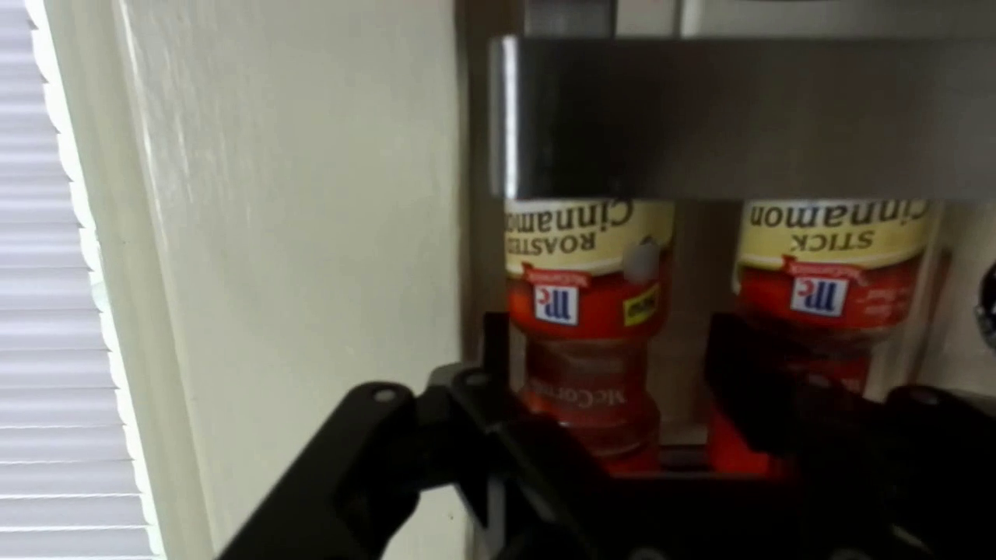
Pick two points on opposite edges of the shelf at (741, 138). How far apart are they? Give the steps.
Actual span ≈ 2.4 cm
Edges: (741, 199), (743, 40)
Span in pixels = sqrt((743 - 741)^2 + (199 - 40)^2) = 159 px
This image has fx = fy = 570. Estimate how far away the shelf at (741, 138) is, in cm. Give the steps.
Distance = focal length * actual span / span in pixels = 570 * 2.4 / 159 = 8.6 cm
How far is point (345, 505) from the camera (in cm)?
8.7
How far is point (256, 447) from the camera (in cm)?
18.0
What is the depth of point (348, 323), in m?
0.166
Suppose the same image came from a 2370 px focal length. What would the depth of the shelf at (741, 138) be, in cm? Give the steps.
Distance = focal length * actual span / span in pixels = 2370 * 2.4 / 159 = 35.8 cm
